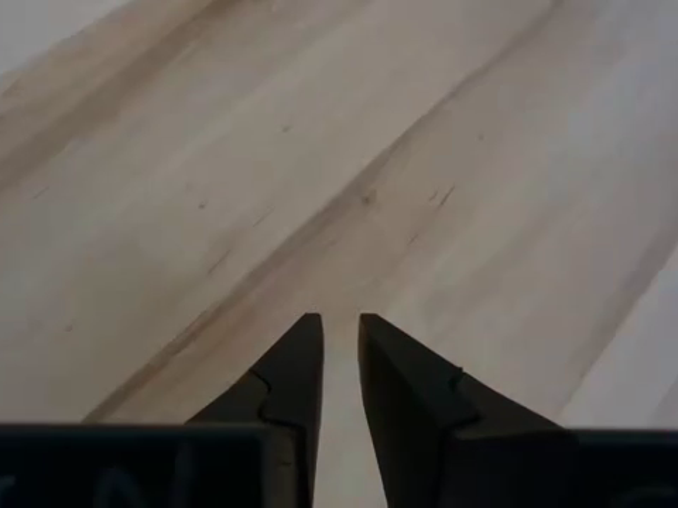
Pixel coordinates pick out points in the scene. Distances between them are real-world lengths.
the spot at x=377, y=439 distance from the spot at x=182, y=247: 3.5 inches
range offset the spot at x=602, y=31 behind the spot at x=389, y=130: 2.4 inches
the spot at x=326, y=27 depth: 6.9 inches
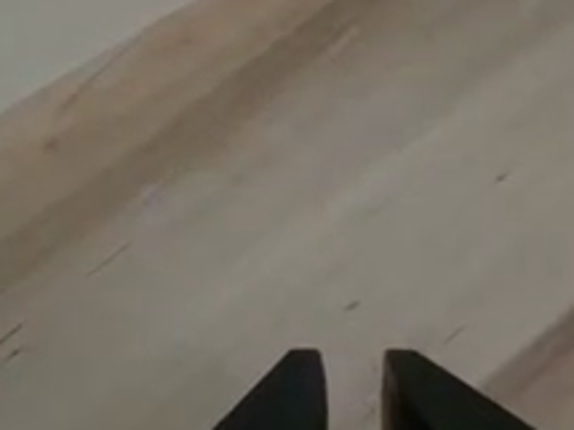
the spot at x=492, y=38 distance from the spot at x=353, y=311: 2.6 inches
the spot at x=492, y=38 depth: 7.3 inches
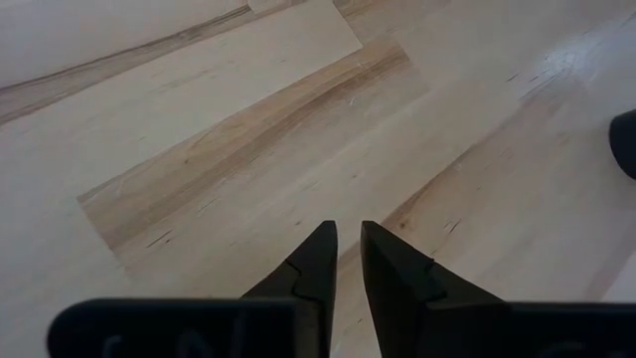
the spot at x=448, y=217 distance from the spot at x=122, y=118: 7.4 inches
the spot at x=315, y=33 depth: 7.8 inches
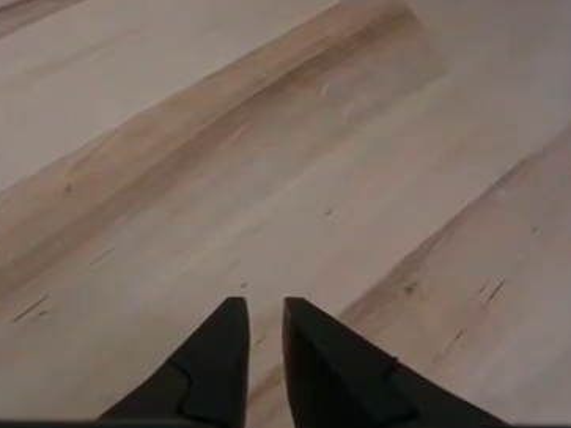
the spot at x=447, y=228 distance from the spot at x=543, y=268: 1.8 inches
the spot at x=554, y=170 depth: 9.0 inches
